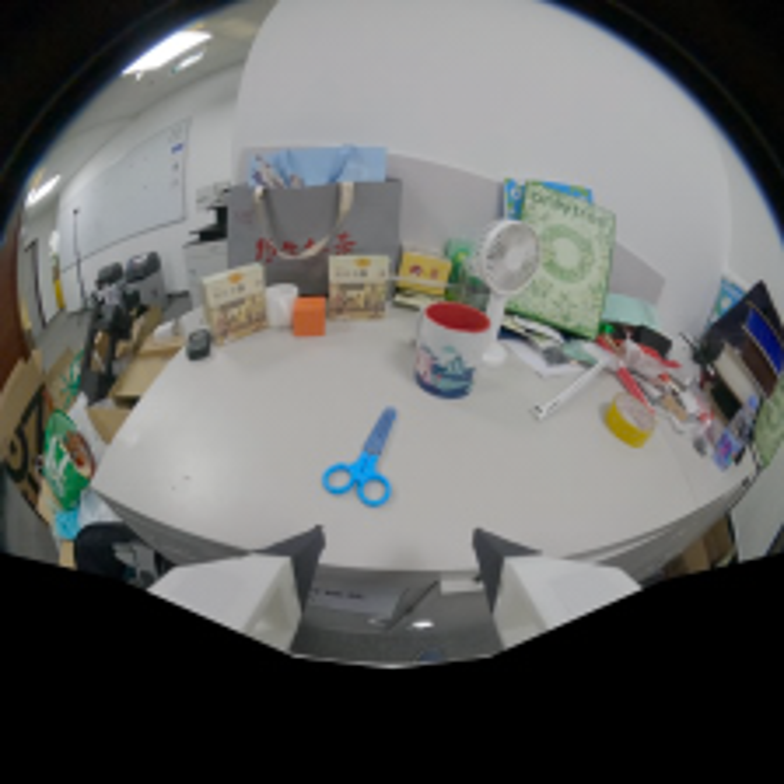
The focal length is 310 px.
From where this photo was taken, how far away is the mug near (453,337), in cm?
Roughly 32.2 cm
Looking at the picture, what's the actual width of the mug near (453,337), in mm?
Roughly 77 mm
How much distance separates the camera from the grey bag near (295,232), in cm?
Roughly 44.7 cm
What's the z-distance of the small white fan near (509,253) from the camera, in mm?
Roughly 353 mm
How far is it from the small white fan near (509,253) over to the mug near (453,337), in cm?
Roughly 15.6 cm
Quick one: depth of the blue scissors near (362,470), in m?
Roughly 0.279 m
